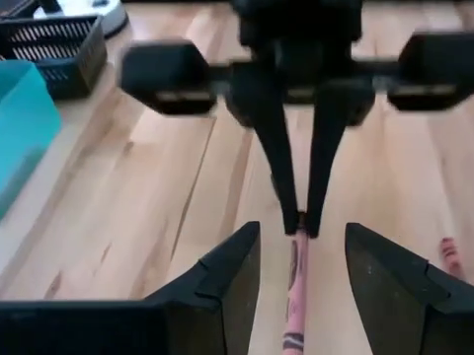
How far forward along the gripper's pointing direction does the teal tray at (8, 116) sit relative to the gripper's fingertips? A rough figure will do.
Roughly 7 in ahead of the tips.

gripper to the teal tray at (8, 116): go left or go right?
It's left for the teal tray at (8, 116).

